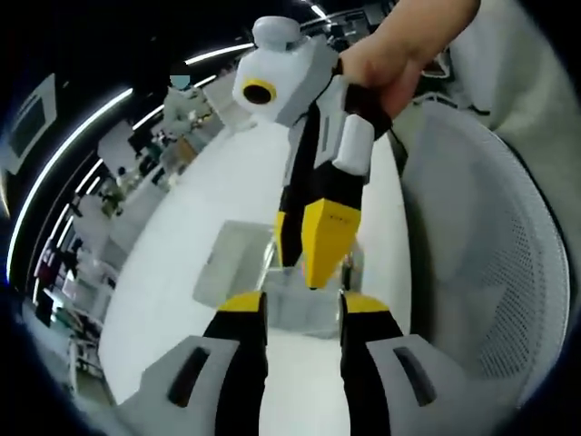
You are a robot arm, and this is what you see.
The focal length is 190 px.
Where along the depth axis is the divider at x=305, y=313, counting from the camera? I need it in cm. approx. 25.0 centimetres
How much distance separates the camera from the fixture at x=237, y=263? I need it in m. approx. 0.305 metres
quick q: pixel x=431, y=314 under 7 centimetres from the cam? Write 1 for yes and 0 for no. 0
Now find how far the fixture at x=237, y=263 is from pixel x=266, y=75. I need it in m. approx. 0.280 metres
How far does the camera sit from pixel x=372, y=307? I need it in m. approx. 0.085 metres
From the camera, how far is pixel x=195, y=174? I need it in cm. approx. 94.8 centimetres
